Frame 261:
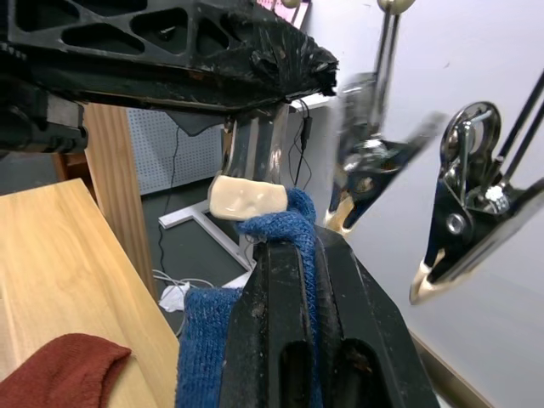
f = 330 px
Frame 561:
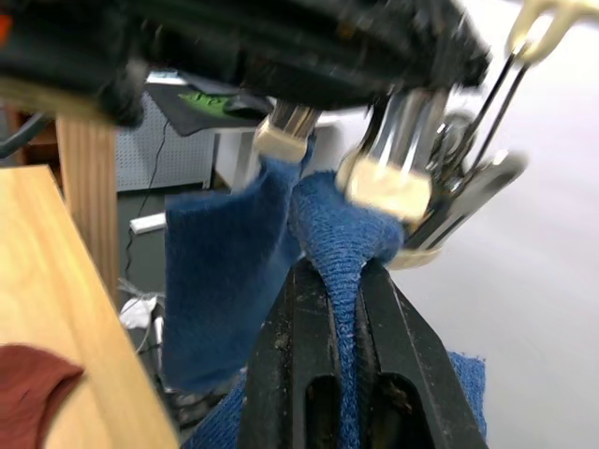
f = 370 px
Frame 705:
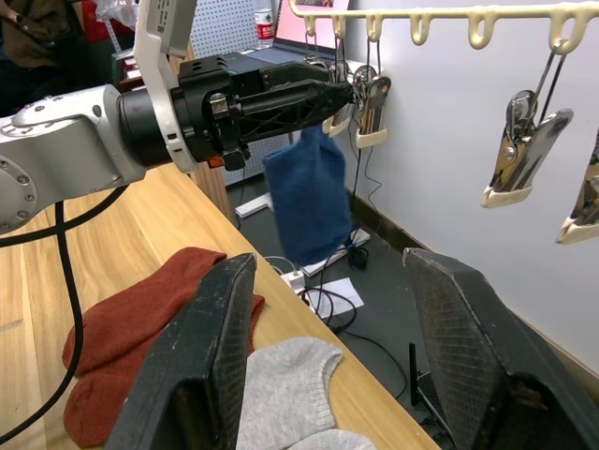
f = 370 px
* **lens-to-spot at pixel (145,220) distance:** 50.2 cm.
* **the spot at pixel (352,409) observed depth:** 27.9 cm.
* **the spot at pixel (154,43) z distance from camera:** 18.8 cm.
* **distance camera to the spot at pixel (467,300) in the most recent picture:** 7.0 cm.
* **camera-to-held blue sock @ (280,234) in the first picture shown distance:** 8.6 cm.
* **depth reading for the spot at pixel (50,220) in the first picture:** 37.0 cm.
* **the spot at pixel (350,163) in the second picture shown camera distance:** 9.6 cm.
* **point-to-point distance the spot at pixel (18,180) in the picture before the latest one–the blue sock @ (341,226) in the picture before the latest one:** 44.8 cm.
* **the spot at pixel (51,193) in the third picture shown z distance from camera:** 21.0 cm.
